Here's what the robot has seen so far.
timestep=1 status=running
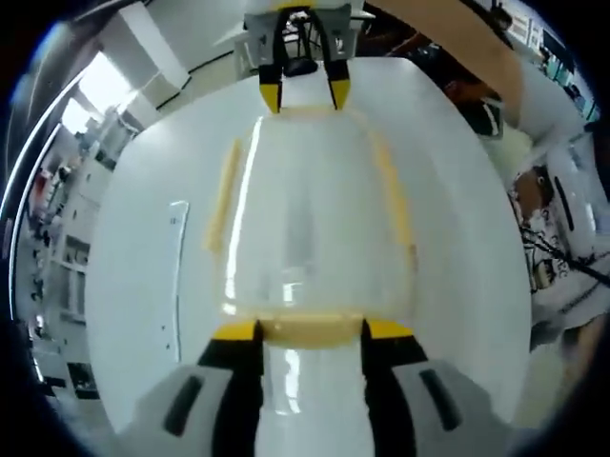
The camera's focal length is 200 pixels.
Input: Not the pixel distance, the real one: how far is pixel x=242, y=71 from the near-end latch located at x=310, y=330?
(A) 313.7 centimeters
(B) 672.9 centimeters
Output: (A)
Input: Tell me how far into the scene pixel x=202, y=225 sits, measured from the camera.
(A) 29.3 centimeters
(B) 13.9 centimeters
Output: (A)
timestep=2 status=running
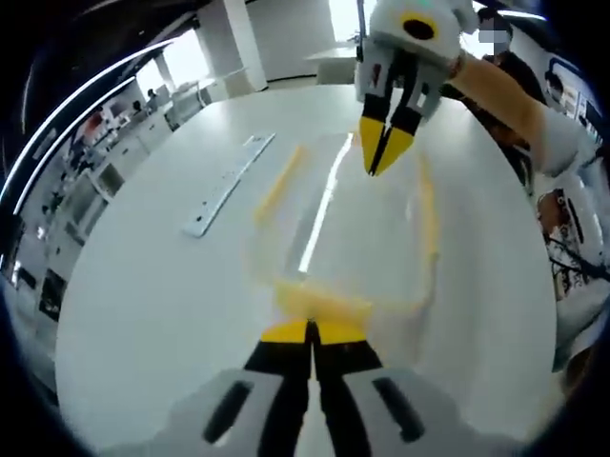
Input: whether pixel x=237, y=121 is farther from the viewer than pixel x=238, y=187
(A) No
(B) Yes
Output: (B)
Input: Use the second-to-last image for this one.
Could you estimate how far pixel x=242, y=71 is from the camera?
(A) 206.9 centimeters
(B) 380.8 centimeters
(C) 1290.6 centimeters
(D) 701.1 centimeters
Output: (A)
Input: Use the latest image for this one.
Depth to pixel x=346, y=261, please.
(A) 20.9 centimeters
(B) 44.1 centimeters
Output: (A)
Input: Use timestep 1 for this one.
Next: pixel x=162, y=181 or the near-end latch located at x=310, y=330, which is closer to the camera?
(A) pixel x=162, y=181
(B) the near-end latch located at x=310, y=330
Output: (B)
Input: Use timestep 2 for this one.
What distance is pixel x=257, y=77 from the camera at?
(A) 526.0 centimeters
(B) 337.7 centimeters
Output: (B)
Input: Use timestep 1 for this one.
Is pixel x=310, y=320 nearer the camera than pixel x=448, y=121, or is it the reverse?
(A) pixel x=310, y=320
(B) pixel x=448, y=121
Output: (A)
